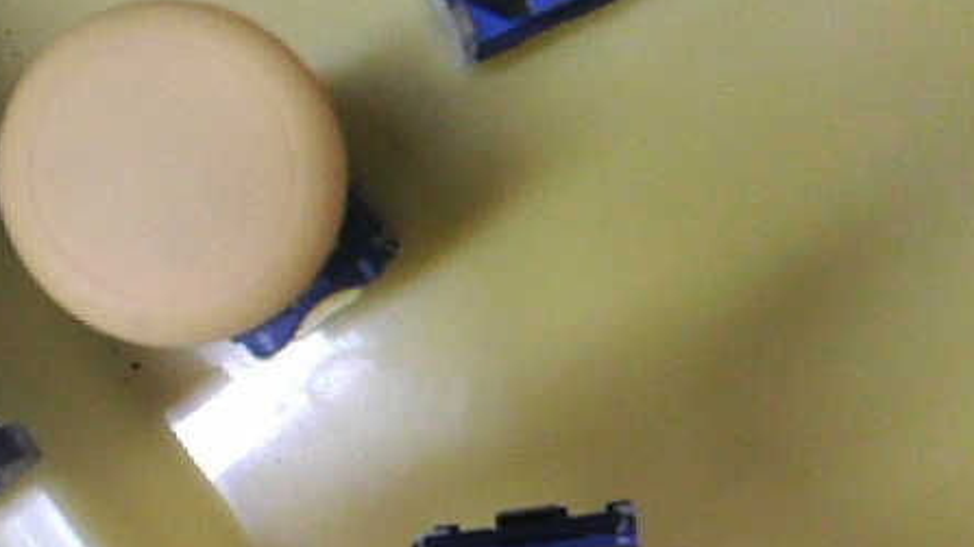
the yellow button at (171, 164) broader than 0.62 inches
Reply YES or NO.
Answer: YES
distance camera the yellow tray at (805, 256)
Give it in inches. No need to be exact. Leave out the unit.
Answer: 8
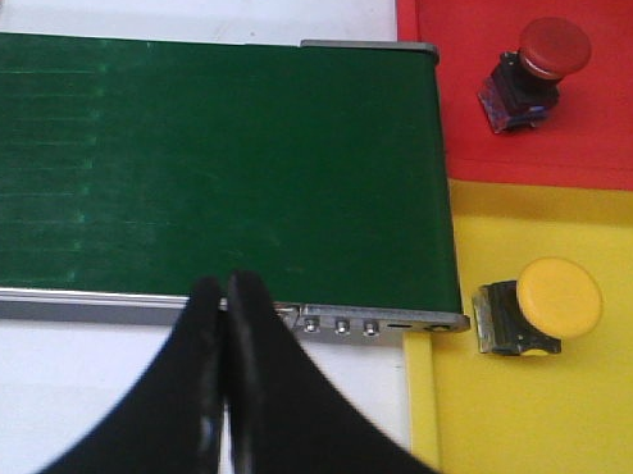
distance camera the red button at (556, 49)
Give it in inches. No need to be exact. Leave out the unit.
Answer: 14
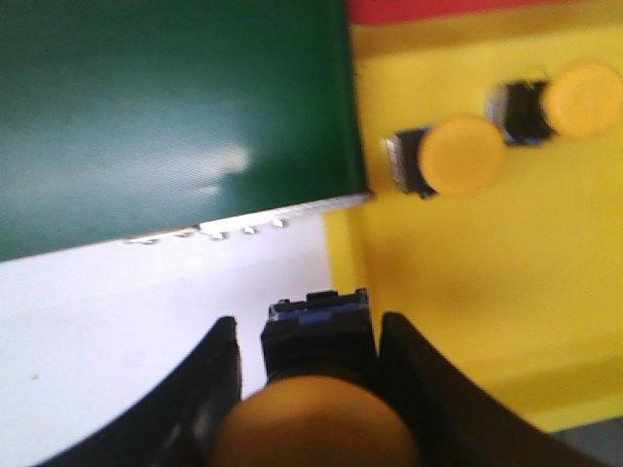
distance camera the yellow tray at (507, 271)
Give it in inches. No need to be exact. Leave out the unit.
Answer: 12
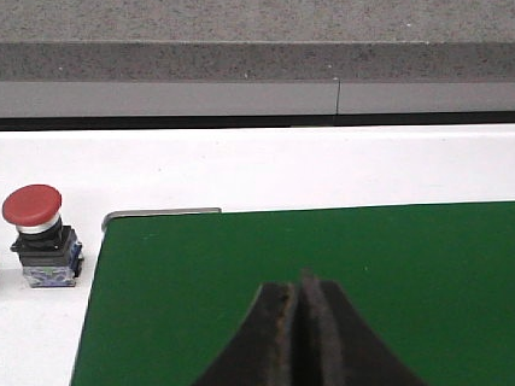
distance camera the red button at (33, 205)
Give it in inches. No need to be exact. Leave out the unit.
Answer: 16
